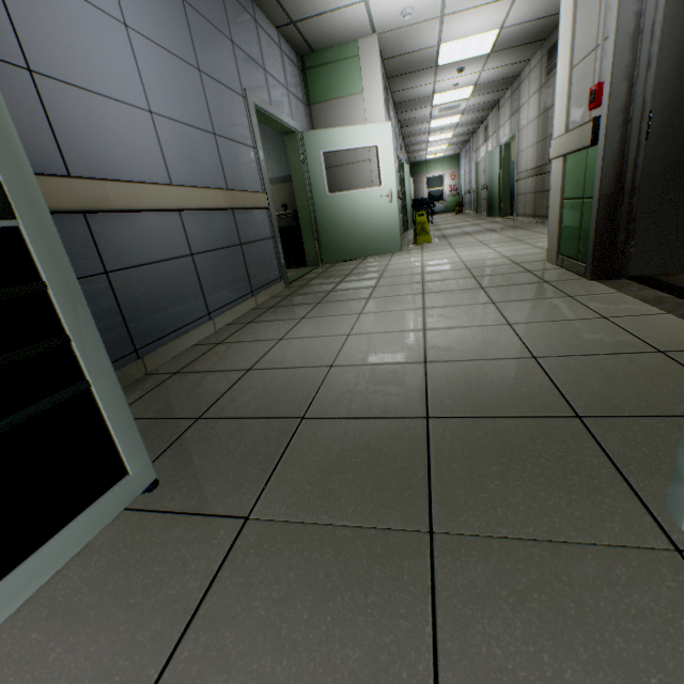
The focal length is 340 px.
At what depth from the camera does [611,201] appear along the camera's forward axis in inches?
97.5

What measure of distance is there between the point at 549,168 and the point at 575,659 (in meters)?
7.92

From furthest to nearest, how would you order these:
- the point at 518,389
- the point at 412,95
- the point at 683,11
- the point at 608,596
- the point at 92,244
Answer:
1. the point at 412,95
2. the point at 683,11
3. the point at 92,244
4. the point at 518,389
5. the point at 608,596

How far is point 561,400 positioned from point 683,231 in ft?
7.27

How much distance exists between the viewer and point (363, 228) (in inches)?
231

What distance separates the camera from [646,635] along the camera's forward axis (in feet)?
1.94

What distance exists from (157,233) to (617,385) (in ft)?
8.94

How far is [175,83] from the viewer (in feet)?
8.70

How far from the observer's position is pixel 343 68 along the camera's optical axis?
5.54 metres

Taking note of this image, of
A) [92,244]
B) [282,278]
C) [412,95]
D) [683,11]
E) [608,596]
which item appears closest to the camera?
[608,596]

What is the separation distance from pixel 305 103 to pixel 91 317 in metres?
6.23

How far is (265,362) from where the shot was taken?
206cm

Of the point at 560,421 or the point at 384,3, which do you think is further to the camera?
the point at 384,3

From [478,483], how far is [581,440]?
0.38m

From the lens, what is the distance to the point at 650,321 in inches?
71.5

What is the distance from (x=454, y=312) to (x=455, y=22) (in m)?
5.60

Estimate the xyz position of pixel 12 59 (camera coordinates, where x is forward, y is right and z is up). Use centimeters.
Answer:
(158, -152, 130)

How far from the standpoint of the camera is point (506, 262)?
3908 mm

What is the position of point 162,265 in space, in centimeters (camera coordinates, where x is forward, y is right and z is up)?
(241, -126, 54)

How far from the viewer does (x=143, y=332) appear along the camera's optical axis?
221cm

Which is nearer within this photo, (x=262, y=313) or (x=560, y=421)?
(x=560, y=421)

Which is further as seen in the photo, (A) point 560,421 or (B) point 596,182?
(B) point 596,182

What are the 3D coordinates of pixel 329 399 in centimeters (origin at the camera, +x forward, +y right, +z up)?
(153, -5, -26)
